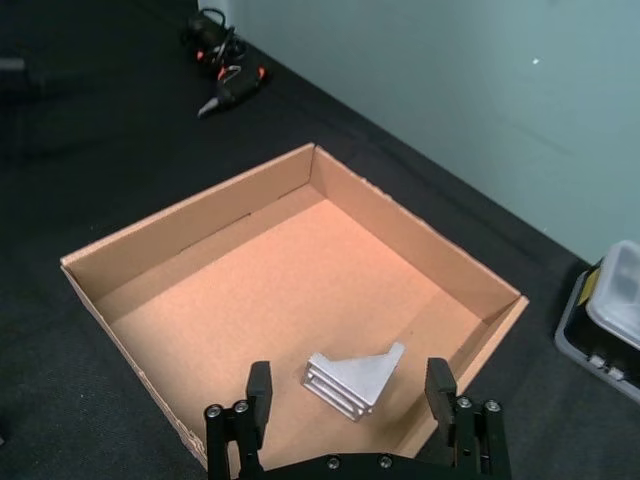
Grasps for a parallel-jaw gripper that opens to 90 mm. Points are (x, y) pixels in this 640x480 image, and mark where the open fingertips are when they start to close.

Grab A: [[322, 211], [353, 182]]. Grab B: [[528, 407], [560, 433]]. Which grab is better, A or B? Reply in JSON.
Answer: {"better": "A", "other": "misses"}

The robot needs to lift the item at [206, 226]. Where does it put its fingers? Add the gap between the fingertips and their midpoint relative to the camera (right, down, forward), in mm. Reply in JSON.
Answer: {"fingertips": [[457, 351], [486, 372]], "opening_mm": 21, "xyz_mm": [97, 77, 249]}

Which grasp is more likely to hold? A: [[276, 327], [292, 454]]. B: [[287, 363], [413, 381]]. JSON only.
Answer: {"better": "B", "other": "slips"}

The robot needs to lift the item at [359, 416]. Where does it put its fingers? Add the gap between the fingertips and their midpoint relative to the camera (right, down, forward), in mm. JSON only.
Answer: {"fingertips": [[348, 353], [381, 435]], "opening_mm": 49, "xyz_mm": [26, 88, 229]}

